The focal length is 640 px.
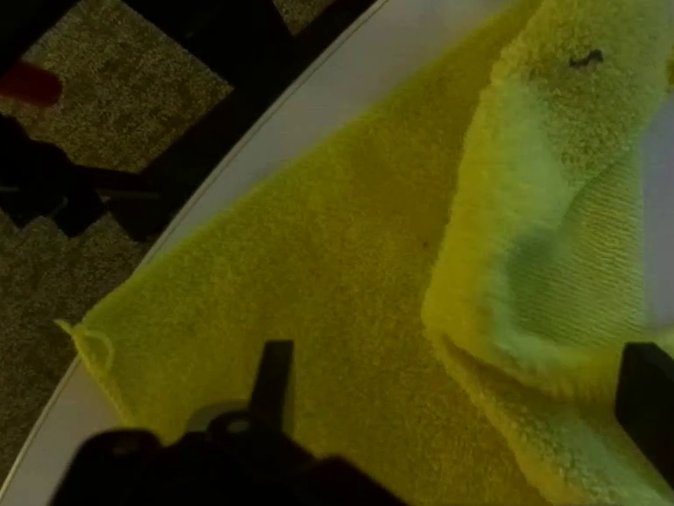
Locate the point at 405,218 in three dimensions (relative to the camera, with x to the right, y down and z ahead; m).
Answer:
(0.025, -0.013, 0.232)

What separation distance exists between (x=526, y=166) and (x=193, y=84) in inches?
34.58

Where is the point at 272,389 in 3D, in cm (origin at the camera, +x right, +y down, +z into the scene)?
(-1.3, 2.8, 13.1)

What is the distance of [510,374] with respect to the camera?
20.8 centimetres

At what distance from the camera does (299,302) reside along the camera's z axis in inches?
9.39

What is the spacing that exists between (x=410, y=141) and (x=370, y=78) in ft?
0.087

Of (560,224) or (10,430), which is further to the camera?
(10,430)

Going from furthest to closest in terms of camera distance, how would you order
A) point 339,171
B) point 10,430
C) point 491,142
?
1. point 10,430
2. point 339,171
3. point 491,142

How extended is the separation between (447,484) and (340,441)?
44 mm

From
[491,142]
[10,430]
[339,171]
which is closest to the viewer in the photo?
[491,142]

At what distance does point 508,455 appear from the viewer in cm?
24.0

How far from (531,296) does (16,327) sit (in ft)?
3.296

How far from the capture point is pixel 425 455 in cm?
24.2

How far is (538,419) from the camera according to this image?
20.7cm

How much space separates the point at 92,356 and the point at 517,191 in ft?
0.554

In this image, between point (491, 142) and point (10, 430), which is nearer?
point (491, 142)

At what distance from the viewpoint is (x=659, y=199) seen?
0.225 metres

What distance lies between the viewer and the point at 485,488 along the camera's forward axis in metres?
0.242

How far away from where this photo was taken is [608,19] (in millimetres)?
205

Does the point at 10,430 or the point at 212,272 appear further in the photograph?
the point at 10,430

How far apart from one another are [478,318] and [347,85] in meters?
0.095

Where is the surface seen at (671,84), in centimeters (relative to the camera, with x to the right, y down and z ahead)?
(11.4, -5.7, 22.0)

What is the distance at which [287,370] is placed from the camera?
14.0 cm
